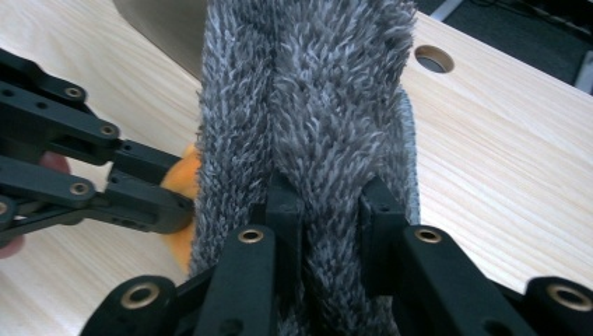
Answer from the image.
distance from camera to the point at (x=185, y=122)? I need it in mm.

Along the camera's viewing axis, the point at (x=185, y=122) is 262mm out.

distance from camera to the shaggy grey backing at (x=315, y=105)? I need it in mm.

Along the camera's viewing axis, the shaggy grey backing at (x=315, y=105) is 79mm out.

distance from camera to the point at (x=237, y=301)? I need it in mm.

Along the camera's viewing axis, the point at (x=237, y=301) is 51mm out.

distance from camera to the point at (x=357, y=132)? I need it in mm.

Along the camera's viewing axis, the point at (x=357, y=132) is 80mm out.

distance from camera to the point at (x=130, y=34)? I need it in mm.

Along the camera's viewing axis, the point at (x=130, y=34) is 308mm out.

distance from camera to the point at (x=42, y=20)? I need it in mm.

Along the camera's viewing axis, the point at (x=42, y=20) is 301mm out.

